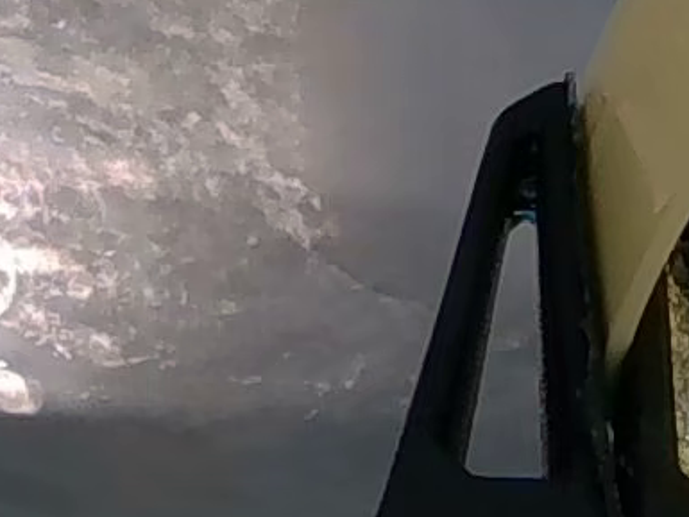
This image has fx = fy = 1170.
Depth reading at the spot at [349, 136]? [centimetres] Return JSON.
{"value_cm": 33.3}
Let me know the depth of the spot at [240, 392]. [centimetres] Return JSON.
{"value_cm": 34.5}
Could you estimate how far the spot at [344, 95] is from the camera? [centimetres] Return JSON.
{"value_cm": 32.9}
